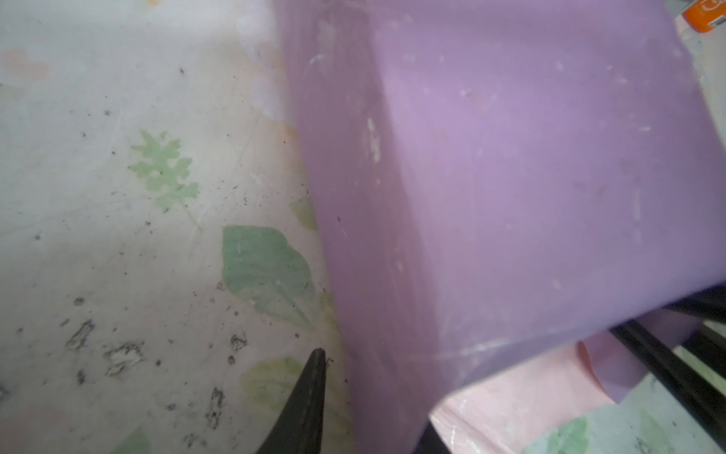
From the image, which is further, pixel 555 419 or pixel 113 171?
pixel 555 419

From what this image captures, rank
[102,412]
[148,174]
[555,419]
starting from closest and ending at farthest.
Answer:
[102,412] < [148,174] < [555,419]

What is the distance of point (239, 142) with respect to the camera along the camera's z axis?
0.120 metres

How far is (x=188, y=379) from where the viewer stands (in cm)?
9.5

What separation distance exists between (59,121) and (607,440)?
30.0 cm

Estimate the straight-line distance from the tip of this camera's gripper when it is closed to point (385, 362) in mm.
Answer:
13

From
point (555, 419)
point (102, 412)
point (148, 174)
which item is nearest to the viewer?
point (102, 412)

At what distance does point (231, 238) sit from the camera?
4.33 inches

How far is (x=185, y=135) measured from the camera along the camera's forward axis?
0.114m

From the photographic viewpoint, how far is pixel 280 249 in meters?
0.114

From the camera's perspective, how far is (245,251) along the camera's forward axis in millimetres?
110

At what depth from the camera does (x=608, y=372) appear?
0.398ft

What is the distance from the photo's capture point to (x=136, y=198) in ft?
0.340

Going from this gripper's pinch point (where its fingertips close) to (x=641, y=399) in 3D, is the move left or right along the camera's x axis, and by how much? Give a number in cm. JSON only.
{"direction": "right", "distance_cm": 17.2}

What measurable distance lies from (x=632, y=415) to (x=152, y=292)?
25.6 centimetres

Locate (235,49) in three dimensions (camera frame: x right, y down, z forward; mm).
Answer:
(-61, -81, 131)

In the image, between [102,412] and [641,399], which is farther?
[641,399]

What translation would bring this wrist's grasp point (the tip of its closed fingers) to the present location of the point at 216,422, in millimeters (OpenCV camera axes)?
(-50, 20, 0)

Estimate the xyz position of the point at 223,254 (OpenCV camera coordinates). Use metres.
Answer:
(-0.055, 0.014, 0.108)

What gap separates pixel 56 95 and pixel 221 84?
6.3 cm

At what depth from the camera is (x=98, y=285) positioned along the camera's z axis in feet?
0.309

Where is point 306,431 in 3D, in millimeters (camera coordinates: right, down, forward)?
(-12, 50, 63)

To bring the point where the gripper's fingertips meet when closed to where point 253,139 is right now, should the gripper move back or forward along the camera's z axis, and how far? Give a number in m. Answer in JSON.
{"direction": "forward", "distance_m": 0.028}

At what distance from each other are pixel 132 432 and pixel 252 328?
0.154ft

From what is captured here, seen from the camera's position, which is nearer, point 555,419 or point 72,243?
point 72,243

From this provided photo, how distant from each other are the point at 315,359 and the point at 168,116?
0.116 metres
